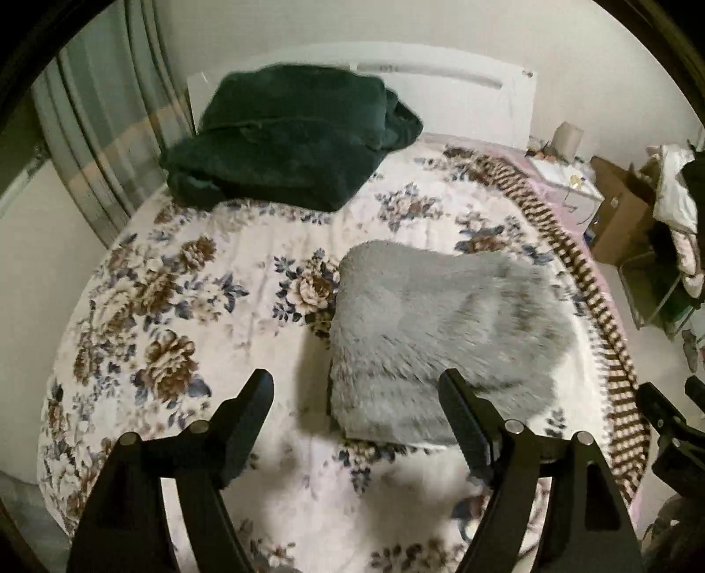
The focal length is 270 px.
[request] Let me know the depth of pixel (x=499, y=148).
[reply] 1050 mm, roughly.
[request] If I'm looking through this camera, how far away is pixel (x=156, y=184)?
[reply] 1063 mm, roughly.
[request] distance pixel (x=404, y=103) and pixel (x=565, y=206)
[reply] approx 860 mm
